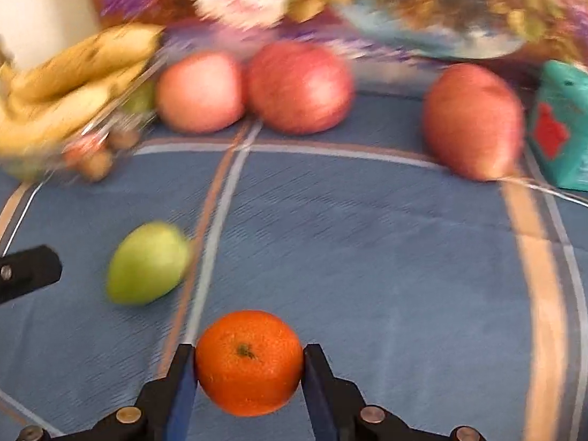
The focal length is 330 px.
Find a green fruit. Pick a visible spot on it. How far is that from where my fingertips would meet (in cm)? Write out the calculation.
Where the fingertips would meet: pixel (249, 359), depth ≈ 12.9 cm
Green fruit: pixel (150, 262), depth ≈ 16.8 cm
Forward = object depth - fingertip depth = 16.8 - 12.9 = 3.9 cm
Right of the fingertips ≈ -5.1 cm
Down from the fingertips ≈ -4.0 cm
Total distance = √(forward² + right² + down²) = √(3.9² + (-5.1)² + (-4.0)²) = 7.6 cm
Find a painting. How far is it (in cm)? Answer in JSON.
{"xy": [359, 1], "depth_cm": 18.2}
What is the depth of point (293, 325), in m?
0.17
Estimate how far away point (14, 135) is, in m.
0.22
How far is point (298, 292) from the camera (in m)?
0.17
